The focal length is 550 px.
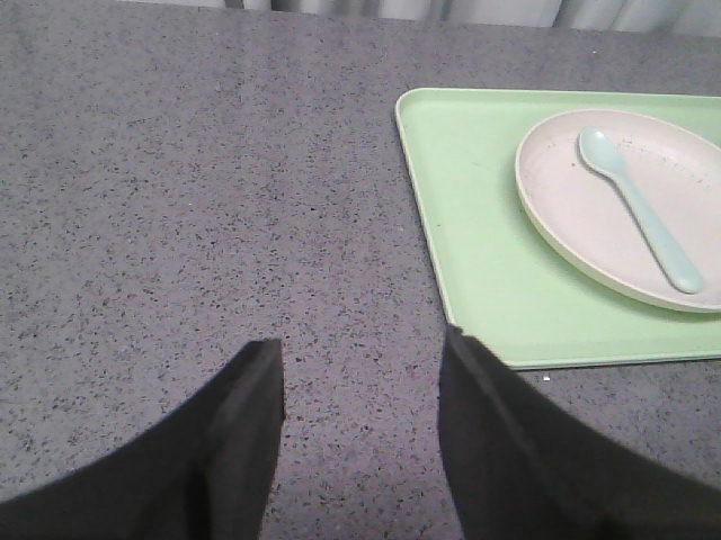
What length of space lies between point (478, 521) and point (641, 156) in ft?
1.448

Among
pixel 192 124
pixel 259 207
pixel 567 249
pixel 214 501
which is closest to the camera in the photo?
pixel 214 501

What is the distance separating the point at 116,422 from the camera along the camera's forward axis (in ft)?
0.917

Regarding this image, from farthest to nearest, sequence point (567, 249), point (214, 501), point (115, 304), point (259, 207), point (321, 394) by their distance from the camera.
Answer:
point (259, 207) > point (567, 249) > point (115, 304) > point (321, 394) > point (214, 501)

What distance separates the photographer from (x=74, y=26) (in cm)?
49.6

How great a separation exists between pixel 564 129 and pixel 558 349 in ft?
0.671

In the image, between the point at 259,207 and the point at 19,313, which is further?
the point at 259,207

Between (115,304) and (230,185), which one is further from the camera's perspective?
(230,185)

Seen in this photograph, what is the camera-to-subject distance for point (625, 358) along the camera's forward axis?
1.072ft

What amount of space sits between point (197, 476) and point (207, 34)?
0.512 metres

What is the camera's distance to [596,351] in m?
0.337

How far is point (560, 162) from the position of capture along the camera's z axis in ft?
1.462

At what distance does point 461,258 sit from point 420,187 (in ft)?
0.229

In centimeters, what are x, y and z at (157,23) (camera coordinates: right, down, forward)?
(-18.9, -20.6, 51.6)

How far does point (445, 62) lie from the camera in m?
0.535

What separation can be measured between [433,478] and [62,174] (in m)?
0.310

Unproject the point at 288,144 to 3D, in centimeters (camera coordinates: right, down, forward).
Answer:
(-5.6, -7.8, 43.0)

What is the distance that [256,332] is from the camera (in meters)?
0.321

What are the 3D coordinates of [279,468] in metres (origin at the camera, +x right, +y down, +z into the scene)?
(-0.040, 0.110, 0.274)

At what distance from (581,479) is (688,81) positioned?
61.8 centimetres

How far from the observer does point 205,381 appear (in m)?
0.298

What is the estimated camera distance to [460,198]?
0.411 metres
